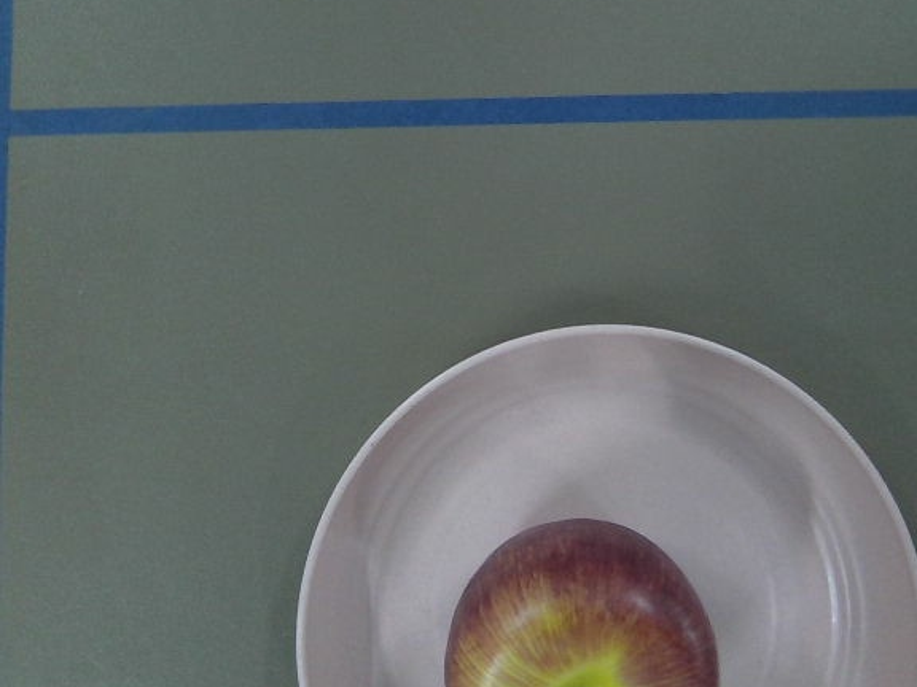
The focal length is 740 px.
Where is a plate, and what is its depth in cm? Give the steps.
Position in the image: (656, 431)
Endpoints: (323, 513), (900, 513)
Span in pixels = 900 − 323 = 577 px
Actual span ≈ 18.4 cm
Distance = focal length × actual span / span in pixels = 740 × 18.4 / 577 = 23.6 cm
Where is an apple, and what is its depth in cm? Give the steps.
Position in the image: (578, 613)
Endpoints: (456, 609), (704, 609)
Span in pixels = 704 − 456 = 248 px
Actual span ≈ 6.8 cm
Distance = focal length × actual span / span in pixels = 740 × 6.8 / 248 = 20.3 cm
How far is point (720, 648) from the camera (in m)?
0.25
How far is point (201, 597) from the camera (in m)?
0.27
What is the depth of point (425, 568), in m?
0.26
